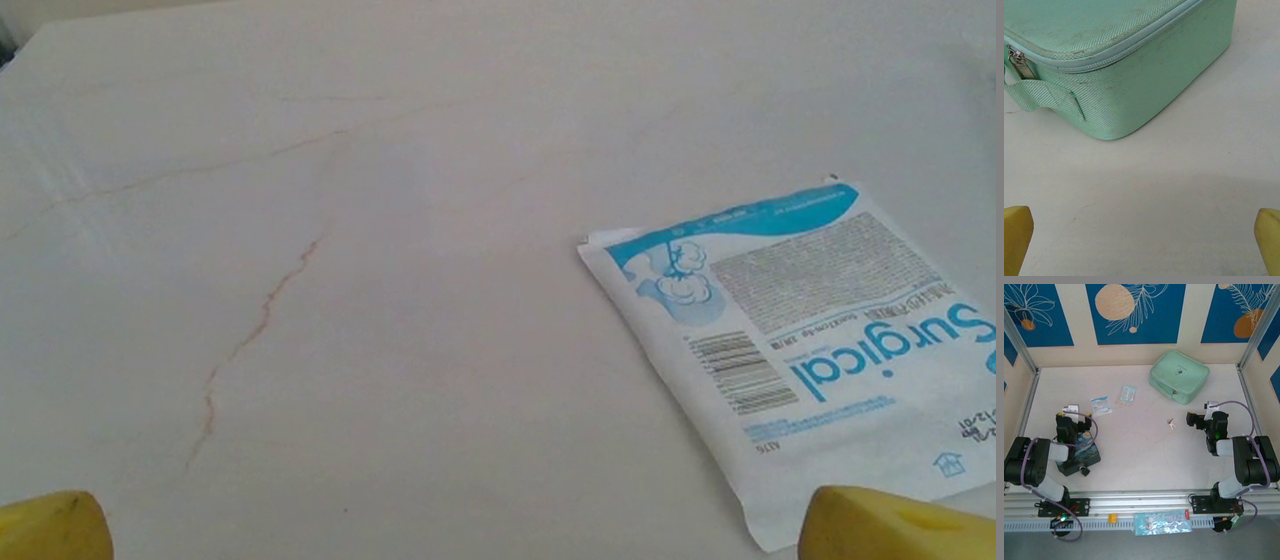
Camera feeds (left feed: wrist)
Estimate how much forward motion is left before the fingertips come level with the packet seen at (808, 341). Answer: 96 mm from the fingertips.
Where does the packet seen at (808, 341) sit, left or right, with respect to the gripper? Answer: Pretty sure it's right.
